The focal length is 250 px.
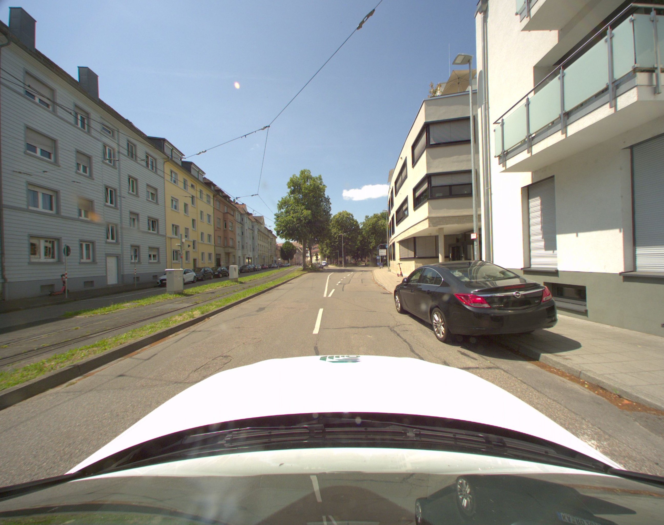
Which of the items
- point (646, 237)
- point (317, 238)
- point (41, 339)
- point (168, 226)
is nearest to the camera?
point (646, 237)

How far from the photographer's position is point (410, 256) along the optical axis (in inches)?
862

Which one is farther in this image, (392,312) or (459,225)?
(459,225)

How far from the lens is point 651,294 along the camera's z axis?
4.38 m

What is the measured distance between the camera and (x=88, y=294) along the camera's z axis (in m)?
15.3

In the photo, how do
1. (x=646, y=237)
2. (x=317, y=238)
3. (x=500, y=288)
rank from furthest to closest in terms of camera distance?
1. (x=317, y=238)
2. (x=646, y=237)
3. (x=500, y=288)

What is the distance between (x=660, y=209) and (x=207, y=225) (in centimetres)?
4312

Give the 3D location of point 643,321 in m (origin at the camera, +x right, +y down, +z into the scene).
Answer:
(5.57, 1.08, 4.51)

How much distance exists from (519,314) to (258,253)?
80.4m

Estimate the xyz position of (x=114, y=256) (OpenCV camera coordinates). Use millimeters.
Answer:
(-17964, -345, 20123)

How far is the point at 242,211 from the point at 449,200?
53969 mm

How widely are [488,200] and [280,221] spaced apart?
1355 inches

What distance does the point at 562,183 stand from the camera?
599 centimetres

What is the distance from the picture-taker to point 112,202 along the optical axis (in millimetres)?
20189

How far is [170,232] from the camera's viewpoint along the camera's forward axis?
28.3 metres

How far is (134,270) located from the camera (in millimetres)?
22105

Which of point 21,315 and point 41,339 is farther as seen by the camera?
point 21,315

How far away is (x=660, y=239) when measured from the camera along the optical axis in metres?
4.40

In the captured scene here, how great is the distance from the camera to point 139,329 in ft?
19.8

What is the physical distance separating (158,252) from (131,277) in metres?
4.64

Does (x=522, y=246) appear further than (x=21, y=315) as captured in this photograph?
No

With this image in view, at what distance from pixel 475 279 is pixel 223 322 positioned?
626 centimetres

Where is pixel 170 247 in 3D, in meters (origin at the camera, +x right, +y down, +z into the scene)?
(-18.71, -1.51, 28.08)
